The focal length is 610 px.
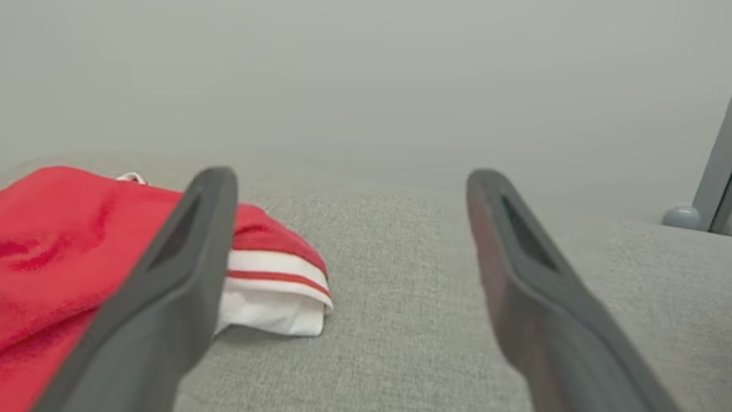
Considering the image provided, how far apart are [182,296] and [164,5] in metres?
0.70

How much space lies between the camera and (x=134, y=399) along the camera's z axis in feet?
0.22

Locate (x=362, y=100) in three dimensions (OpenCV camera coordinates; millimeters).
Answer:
(-3, -124, 708)

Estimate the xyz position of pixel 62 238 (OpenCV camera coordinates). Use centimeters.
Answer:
(-13.0, 1.4, 26.4)

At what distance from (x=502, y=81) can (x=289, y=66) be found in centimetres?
24.6

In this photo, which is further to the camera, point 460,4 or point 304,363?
point 460,4

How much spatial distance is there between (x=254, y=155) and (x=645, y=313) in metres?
0.55

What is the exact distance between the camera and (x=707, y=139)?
65.3cm

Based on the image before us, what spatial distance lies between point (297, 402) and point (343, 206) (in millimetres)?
171

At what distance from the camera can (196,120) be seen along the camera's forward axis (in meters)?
0.77

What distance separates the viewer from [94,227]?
274 millimetres

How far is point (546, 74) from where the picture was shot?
0.65 metres

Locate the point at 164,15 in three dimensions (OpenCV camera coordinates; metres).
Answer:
(-0.238, -0.225, 0.701)

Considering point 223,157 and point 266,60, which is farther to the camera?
point 223,157

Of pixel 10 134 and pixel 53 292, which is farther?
pixel 10 134

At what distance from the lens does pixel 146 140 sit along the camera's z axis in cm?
79.4

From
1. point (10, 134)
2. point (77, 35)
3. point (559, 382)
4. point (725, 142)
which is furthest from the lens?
point (10, 134)

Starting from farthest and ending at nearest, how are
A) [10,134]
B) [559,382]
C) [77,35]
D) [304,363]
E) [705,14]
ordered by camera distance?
1. [10,134]
2. [77,35]
3. [705,14]
4. [304,363]
5. [559,382]

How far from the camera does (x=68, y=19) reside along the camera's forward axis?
2.392 ft

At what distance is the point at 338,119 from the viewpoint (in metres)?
0.73

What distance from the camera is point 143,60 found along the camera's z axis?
2.419 feet

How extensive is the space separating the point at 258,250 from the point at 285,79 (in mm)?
481

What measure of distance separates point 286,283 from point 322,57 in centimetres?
46.9
